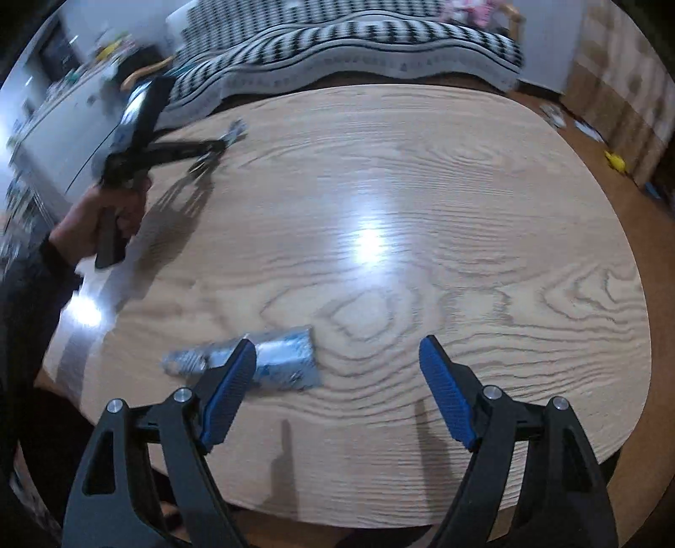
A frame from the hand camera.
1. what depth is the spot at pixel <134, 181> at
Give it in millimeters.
202
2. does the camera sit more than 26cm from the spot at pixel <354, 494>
Nope
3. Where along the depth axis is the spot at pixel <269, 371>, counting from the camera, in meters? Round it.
0.15
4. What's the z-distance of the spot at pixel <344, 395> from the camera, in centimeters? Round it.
15
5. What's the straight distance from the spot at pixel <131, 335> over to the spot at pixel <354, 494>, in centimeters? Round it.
25
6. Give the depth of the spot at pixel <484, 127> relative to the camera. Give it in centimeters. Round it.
26
